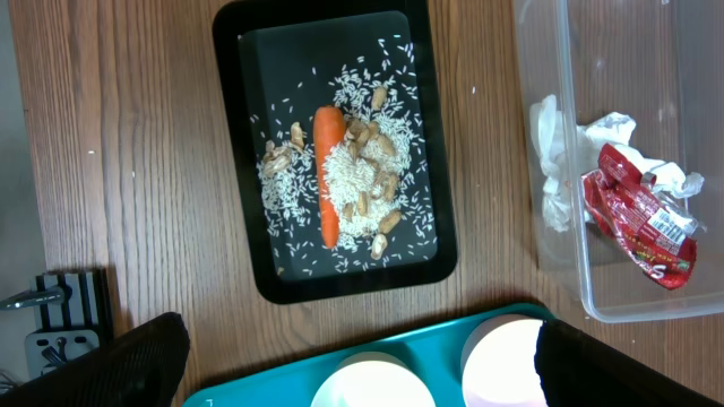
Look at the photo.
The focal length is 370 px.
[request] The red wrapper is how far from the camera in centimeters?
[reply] 30.4
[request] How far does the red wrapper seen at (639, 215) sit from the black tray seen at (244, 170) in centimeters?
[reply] 35.2
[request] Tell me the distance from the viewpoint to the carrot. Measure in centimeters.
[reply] 33.0
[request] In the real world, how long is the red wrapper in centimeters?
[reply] 11.7
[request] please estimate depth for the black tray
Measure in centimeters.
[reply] 35.6
